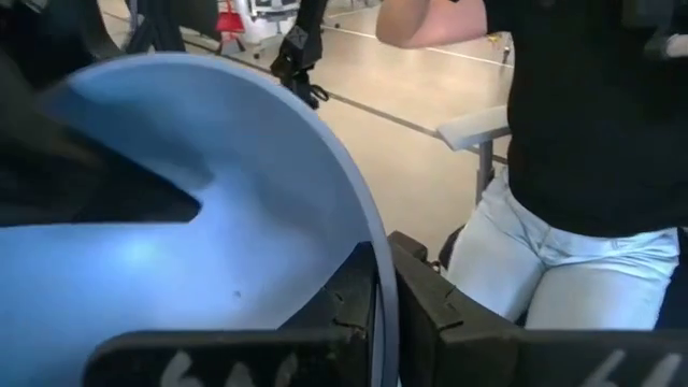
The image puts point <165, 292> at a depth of 146 mm.
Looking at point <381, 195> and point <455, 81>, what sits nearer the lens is point <381, 195>.
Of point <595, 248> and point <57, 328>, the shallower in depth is point <57, 328>.
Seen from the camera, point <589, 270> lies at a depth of 634 mm.
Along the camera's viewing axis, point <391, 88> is 2916 mm out.
